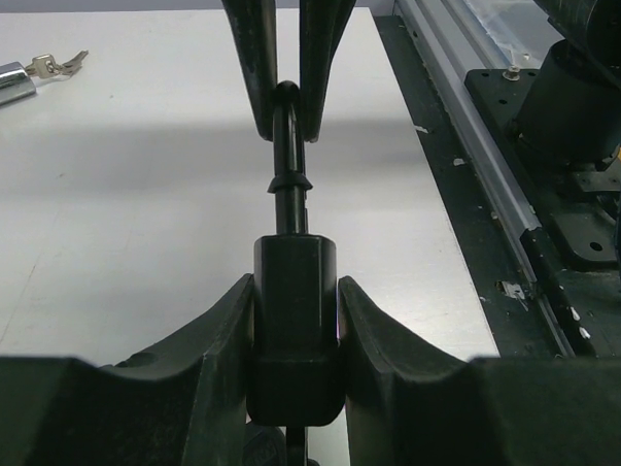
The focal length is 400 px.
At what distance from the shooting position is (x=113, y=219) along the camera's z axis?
9.42 inches

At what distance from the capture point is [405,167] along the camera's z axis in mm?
273

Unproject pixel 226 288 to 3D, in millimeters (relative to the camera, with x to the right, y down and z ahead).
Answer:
(-44, 29, 210)

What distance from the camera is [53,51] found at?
37.0 centimetres

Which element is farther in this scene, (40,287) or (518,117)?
(518,117)

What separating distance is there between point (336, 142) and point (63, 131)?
202 millimetres

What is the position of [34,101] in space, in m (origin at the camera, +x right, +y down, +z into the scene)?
(-0.222, -0.106, 0.316)

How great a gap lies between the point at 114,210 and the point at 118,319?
77 millimetres

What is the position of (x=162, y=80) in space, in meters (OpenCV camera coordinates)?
(-0.126, -0.129, 0.338)

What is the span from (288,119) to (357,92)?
9.05 inches

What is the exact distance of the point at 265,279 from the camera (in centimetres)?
10.7

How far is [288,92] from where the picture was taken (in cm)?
12.3

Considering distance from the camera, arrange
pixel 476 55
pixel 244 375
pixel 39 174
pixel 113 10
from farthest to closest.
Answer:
pixel 113 10
pixel 476 55
pixel 39 174
pixel 244 375

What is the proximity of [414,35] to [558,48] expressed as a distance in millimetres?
214

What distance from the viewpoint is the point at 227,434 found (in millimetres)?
89

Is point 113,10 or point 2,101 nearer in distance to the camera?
point 2,101

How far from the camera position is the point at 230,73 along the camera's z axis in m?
0.347

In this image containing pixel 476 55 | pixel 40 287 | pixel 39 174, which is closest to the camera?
pixel 40 287

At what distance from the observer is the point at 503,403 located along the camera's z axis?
35mm

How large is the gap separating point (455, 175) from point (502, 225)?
0.172ft

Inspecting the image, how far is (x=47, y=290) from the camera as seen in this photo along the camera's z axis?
0.679ft

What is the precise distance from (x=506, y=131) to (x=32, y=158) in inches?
13.06

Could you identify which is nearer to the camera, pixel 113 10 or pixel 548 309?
pixel 548 309
